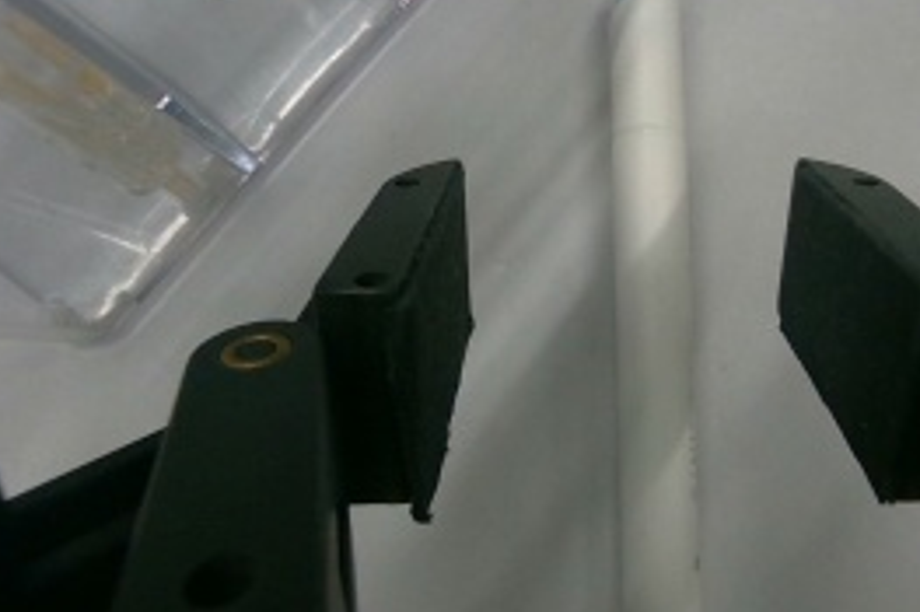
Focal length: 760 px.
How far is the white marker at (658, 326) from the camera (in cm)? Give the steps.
Physical size: about 1.3 cm
Edges: (616, 328), (693, 326)
Size in the image = sqrt((693 - 616)^2 + (328 - 326)^2) = 77 px
Depth = focal length * physical size / size in the image = 760 * 1.3 / 77 = 12.8 cm
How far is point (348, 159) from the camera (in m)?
0.139
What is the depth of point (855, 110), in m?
0.143
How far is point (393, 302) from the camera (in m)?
0.073
